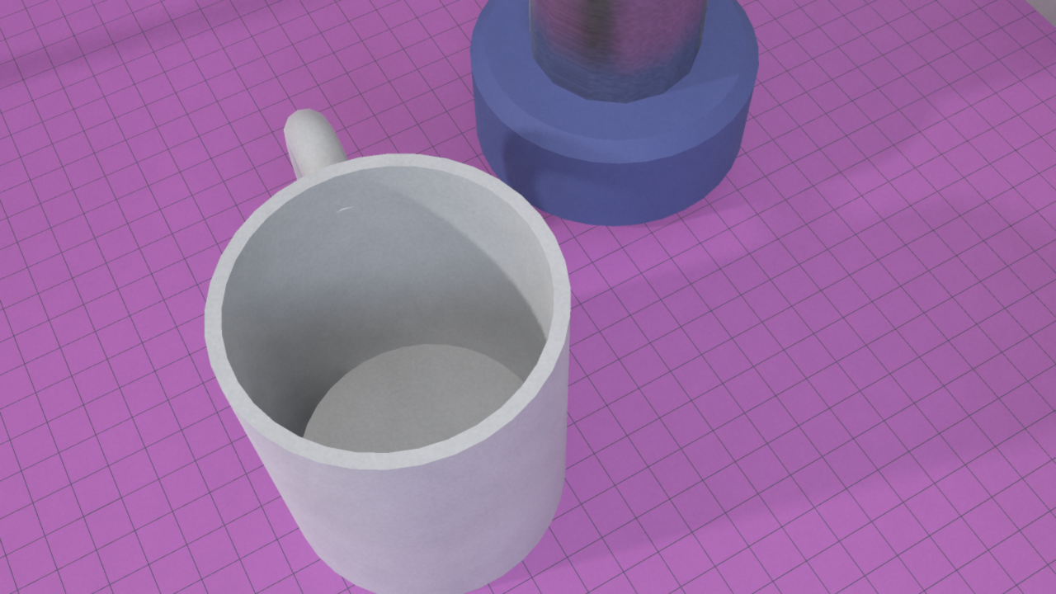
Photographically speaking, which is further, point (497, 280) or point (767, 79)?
point (767, 79)

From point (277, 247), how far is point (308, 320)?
30 mm

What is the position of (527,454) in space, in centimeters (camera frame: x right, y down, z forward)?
(0.0, 2.9, 21.1)

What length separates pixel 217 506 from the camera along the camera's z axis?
0.871 feet

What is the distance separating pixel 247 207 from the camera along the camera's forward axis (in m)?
0.309

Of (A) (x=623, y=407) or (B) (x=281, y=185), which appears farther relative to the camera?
(B) (x=281, y=185)

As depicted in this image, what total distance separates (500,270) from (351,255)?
0.032m

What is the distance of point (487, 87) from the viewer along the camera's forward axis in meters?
0.287

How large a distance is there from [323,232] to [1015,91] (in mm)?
209

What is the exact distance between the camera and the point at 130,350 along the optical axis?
28.7 centimetres

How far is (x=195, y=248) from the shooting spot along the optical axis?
30.2 cm

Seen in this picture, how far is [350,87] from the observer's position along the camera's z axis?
13.01 inches

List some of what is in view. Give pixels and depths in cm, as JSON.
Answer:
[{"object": "mug", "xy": [398, 360], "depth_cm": 28.0}]

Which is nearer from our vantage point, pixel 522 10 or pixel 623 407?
pixel 623 407

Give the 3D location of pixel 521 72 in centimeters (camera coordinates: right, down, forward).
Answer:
(-0.2, -5.7, 28.6)

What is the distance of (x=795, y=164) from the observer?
313mm

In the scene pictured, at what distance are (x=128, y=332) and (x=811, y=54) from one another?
0.679 feet

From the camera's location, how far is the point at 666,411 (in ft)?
0.905
